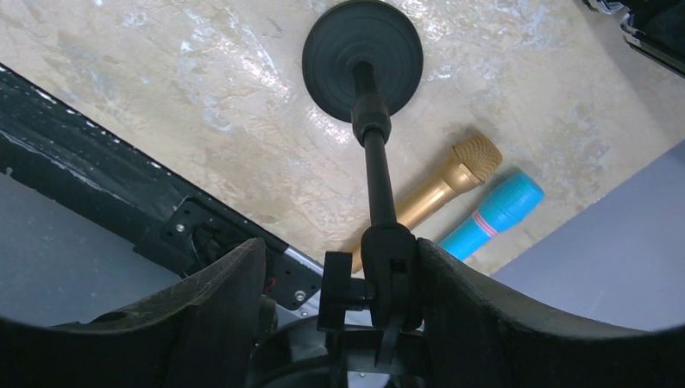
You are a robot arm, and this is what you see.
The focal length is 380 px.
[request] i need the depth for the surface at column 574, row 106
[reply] It's 38 cm away.
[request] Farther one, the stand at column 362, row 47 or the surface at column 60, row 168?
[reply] Looks like the surface at column 60, row 168.
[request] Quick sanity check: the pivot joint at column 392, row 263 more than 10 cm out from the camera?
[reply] yes
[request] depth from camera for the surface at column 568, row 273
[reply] The surface at column 568, row 273 sits about 44 cm away.
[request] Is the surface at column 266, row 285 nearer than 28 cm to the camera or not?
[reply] no
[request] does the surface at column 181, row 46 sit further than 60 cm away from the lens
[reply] no
